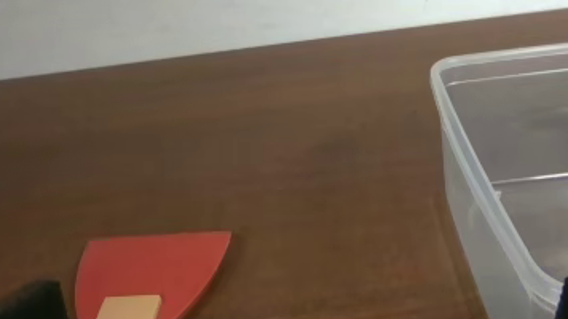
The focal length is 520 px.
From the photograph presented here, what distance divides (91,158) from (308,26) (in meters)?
0.290

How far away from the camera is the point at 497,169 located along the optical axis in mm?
352

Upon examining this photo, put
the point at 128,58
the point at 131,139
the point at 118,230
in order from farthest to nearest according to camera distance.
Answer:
the point at 128,58
the point at 131,139
the point at 118,230

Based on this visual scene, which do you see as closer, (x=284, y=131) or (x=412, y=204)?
(x=412, y=204)

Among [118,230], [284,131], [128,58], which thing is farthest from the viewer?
[128,58]

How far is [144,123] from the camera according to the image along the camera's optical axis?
51.2 cm

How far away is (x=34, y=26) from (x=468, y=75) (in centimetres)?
52.3

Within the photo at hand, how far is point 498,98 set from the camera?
12.56 inches

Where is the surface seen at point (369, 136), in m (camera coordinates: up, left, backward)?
(0.020, -0.073, -0.434)

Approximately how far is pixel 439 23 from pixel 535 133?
307 millimetres

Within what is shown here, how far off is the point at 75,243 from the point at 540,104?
1.093 feet

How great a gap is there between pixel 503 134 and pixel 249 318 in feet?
0.653

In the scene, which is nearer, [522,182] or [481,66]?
[481,66]

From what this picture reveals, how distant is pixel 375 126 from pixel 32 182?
0.298 meters

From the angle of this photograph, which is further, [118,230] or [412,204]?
[118,230]

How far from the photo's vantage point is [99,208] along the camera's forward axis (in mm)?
413

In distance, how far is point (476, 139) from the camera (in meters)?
0.337

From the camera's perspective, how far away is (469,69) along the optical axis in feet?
1.007

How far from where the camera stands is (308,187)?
1.292 ft

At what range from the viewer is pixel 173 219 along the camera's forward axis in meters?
0.388

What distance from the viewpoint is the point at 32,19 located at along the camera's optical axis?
24.18 inches

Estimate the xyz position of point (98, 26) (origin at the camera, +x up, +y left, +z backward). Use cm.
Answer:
(15.8, 21.9, -61.7)

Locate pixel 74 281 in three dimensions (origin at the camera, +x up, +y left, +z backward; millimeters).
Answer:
(-79, 136, -353)
